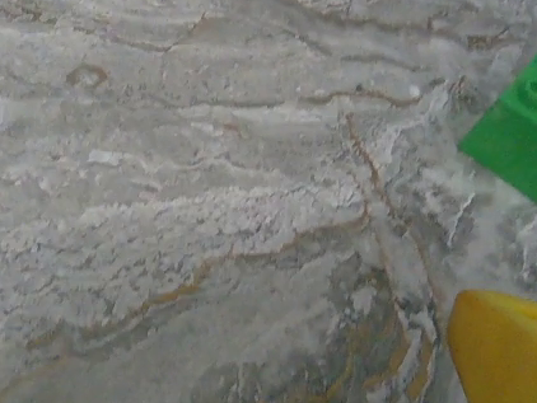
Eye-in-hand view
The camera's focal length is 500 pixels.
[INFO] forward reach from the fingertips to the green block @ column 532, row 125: 69 mm.
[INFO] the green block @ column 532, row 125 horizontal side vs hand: Right.
